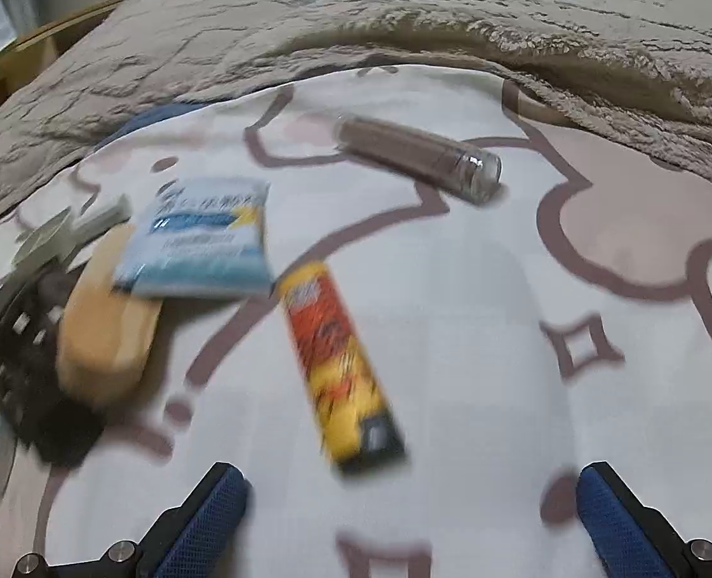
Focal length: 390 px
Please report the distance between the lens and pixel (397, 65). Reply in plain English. 26.9 centimeters from the camera.
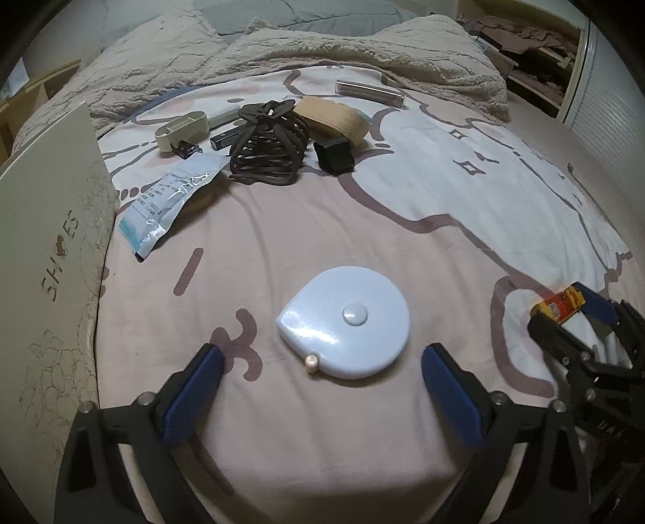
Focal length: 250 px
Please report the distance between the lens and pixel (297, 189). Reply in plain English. 16.7 centimeters from the camera.
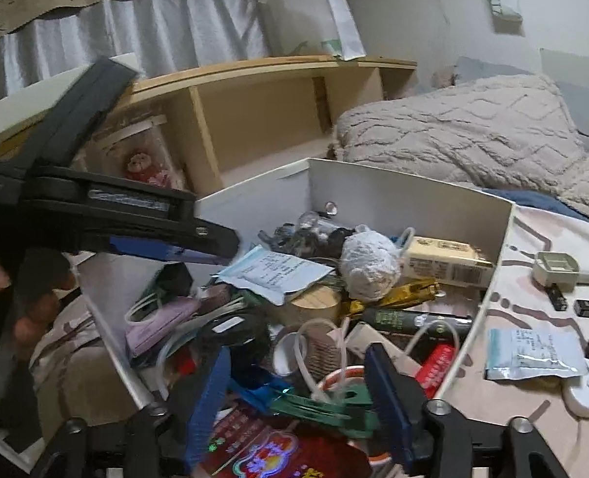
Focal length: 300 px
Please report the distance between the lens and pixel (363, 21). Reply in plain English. 113.1 centimeters from the camera.
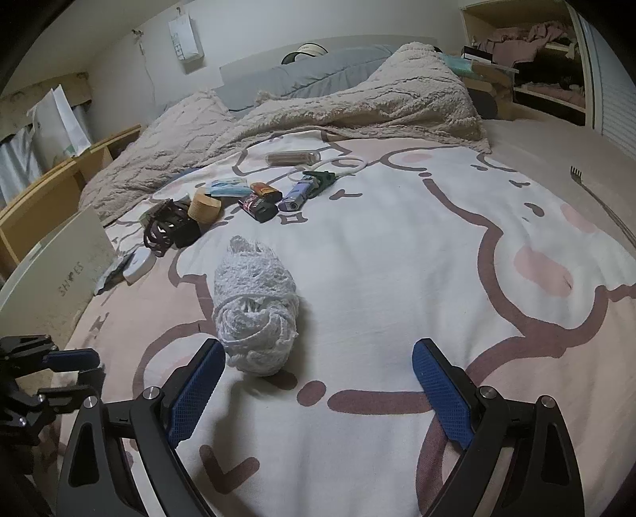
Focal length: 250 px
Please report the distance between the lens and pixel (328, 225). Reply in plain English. 20.6 centimeters from the camera.
